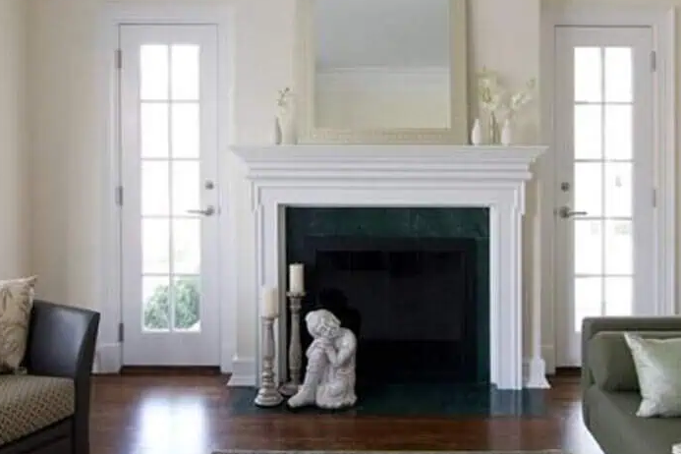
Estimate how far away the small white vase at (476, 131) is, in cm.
403.1
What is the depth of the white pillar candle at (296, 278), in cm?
388.5
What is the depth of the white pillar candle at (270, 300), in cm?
381.1
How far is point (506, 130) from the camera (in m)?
4.039
